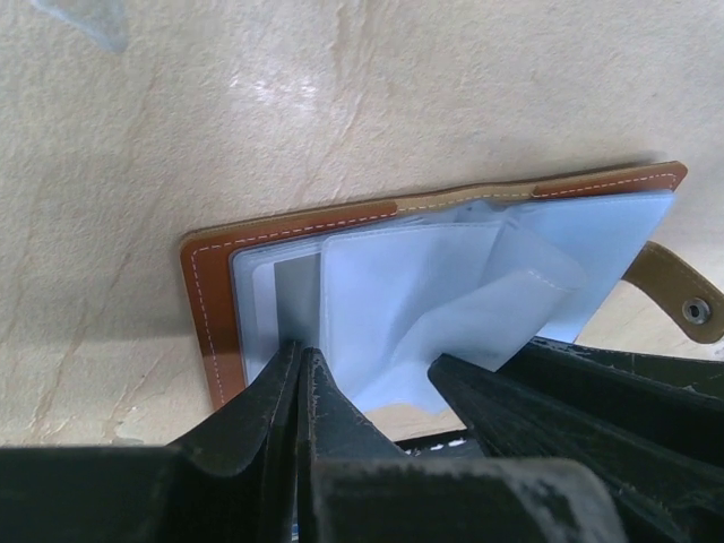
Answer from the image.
**Question:** How far back is point x=525, y=225 relative to point x=482, y=472, as seen by the camera in centimeters? Reply in plain English.
**Answer:** Behind point x=482, y=472, at a greater camera distance, sits point x=525, y=225, by 12.4 cm.

**Question:** How far do you reckon point x=143, y=156 is from point x=705, y=31 in centimeters? Reply in plain English.
**Answer:** The vector from point x=143, y=156 to point x=705, y=31 has a length of 15.0 cm.

**Question:** Please report the distance between the lens and point x=143, y=156. (Unit: centimeters) Reply in plain English.
**Answer:** The distance from the camera to point x=143, y=156 is 9.8 cm.

**Question:** I'm trying to figure out if point x=450, y=301 or point x=440, y=178 is closer to the camera. Which? Reply in plain English.
**Answer:** In the depth comparison of point x=450, y=301 and point x=440, y=178, the closer one is point x=440, y=178.

